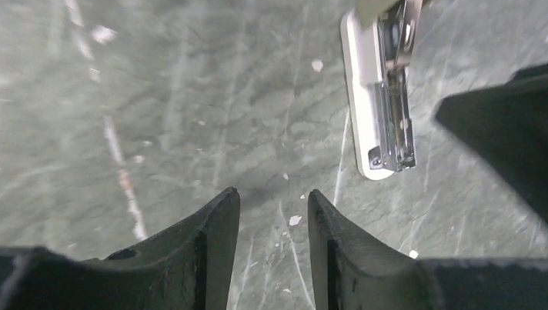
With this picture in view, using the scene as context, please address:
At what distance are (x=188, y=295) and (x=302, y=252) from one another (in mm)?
146

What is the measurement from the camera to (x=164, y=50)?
167 mm

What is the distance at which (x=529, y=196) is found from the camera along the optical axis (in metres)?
0.109

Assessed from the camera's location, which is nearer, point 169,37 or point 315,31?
point 169,37

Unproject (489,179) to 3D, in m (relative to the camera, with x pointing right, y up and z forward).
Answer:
(0.180, -0.020, 0.268)

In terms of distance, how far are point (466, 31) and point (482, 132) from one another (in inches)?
6.06

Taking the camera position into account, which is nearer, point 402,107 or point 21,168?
point 21,168

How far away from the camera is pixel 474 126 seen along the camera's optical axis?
12.5 cm

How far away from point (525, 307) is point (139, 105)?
168mm

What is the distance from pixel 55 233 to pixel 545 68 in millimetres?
219

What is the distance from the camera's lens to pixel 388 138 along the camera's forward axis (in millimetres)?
198

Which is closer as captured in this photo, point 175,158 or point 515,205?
point 175,158

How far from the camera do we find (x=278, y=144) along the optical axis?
196 mm

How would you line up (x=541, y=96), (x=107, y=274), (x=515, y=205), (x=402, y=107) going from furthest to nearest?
(x=515, y=205), (x=402, y=107), (x=541, y=96), (x=107, y=274)

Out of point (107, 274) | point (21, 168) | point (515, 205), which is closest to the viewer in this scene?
point (107, 274)

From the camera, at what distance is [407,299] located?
0.038 meters

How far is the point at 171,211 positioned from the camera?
0.587 feet

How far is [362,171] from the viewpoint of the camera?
21.4 cm

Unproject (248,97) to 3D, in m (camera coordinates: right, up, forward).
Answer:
(-0.014, 0.032, 0.185)

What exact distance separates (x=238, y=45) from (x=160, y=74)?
1.73 inches

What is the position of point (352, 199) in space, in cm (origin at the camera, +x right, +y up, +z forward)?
(5.2, -3.0, 22.0)

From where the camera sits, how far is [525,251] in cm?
29.9

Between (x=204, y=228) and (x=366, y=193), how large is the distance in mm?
153
